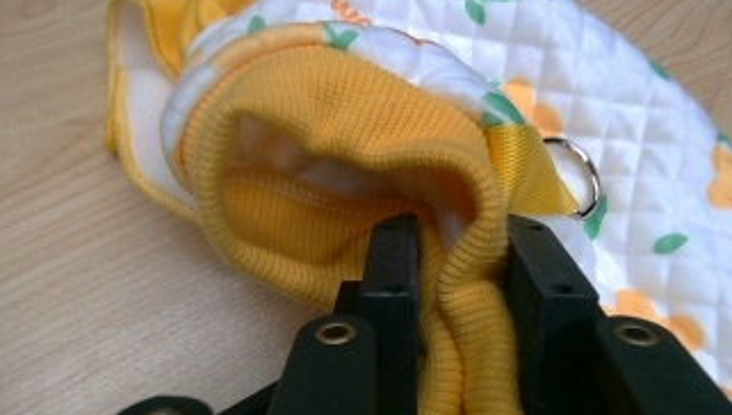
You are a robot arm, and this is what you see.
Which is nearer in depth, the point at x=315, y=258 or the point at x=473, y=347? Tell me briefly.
Closer: the point at x=473, y=347

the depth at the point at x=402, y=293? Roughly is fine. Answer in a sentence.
It's about 7 centimeters away.

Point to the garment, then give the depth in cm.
x=657, y=160, 12 centimeters

